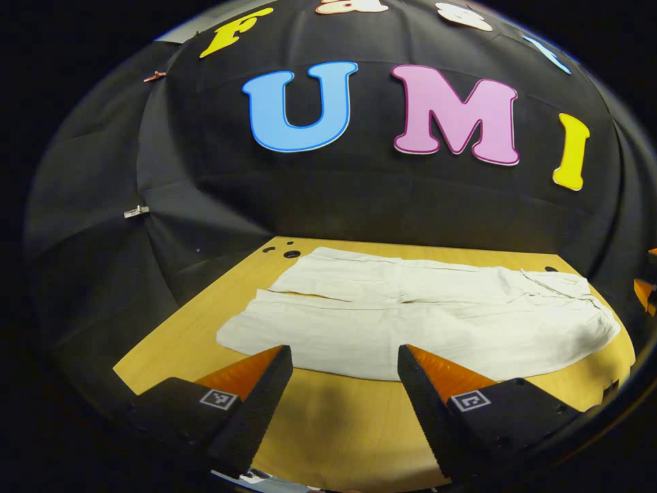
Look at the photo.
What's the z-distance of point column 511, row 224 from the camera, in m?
0.485 metres
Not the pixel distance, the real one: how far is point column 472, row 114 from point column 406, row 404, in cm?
66.4 centimetres
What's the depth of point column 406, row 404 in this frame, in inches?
7.8 inches
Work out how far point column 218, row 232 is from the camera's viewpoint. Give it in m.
0.761 metres
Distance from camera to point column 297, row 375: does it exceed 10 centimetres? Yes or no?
yes
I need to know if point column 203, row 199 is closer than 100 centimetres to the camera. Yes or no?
yes
